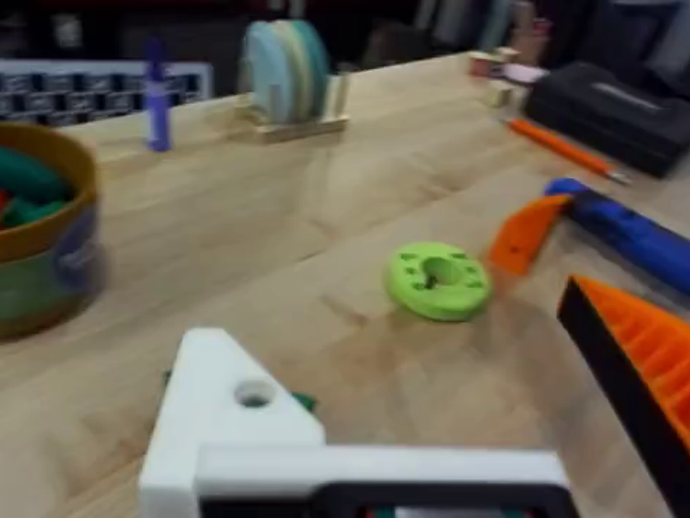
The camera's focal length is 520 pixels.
Is the distance from the camera to the spot at pixel [86, 297] smaller than the distance from the camera to the spot at pixel [423, 55]?
[A] No
[B] Yes

B

Is the distance from the camera to the spot at pixel [414, 176] smaller than the distance from the camera to the spot at pixel [469, 56]?
[A] Yes
[B] No

A

Is the distance from the camera to the spot at pixel [467, 148] smaller than the distance from the camera to the spot at pixel [311, 75]?
[A] Yes
[B] No

B

Less than 40 cm between the lens and the spot at pixel [385, 161]?
[A] No
[B] Yes

A

Between the spot at pixel [311, 75] and the spot at pixel [423, 55], what's the distance?
[A] 196.3 cm
[B] 382.6 cm

A

I want to know how far the spot at pixel [414, 176] is from the spot at pixel [467, 148].
[A] 5.7 cm
[B] 2.7 cm
[C] 12.3 cm

C

Say how far the spot at pixel [86, 297] is from the spot at pixel [385, 161].
[A] 20.6 cm
[B] 37.9 cm

B

